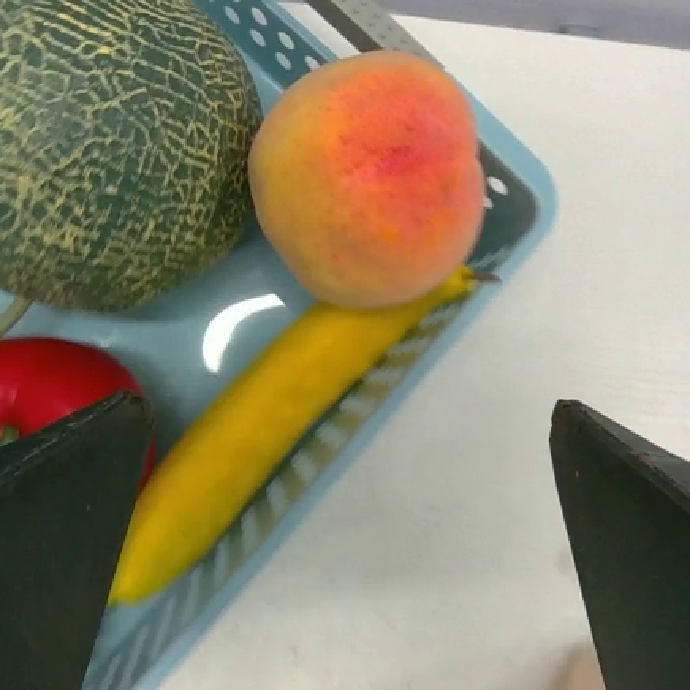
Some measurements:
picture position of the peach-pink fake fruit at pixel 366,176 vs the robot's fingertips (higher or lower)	higher
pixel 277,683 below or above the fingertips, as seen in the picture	below
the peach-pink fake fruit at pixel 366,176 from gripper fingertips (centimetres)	8
